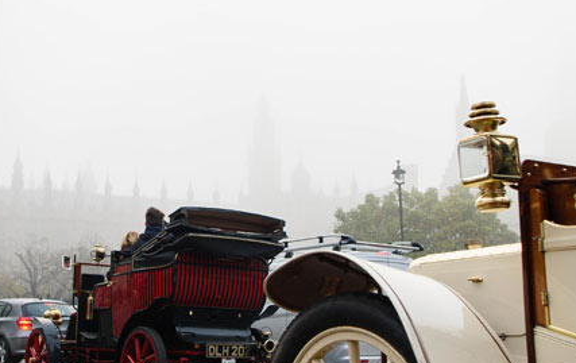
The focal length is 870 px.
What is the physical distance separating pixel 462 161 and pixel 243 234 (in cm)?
691

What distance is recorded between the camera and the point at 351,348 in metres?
3.01

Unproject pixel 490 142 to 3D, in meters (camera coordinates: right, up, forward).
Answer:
(0.62, 0.12, 2.74)

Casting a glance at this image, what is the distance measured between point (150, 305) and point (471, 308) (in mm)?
6957

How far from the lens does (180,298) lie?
365 inches

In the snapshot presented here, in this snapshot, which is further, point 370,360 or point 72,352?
point 72,352

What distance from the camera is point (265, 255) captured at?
9.83 meters

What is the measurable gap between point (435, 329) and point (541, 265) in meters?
0.39

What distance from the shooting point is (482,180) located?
2.73m

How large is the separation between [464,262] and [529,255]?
0.36 m

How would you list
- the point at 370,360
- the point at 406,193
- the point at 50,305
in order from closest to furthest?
the point at 370,360
the point at 50,305
the point at 406,193

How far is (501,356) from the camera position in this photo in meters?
2.75

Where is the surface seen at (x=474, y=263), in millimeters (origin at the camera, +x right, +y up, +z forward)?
(647, -289, 3122)

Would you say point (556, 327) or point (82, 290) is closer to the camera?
point (556, 327)

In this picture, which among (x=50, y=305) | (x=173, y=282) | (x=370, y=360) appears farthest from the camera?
(x=50, y=305)

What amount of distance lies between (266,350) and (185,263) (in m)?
1.36

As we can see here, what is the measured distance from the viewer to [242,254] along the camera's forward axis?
9.61m

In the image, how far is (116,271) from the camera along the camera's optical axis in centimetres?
1020

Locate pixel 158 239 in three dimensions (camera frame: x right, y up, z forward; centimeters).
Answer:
(-140, -63, 929)

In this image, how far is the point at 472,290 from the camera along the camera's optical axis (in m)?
3.10

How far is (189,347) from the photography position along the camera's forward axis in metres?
9.39

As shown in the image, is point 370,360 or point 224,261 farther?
point 224,261

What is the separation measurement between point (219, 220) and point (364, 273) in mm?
6543
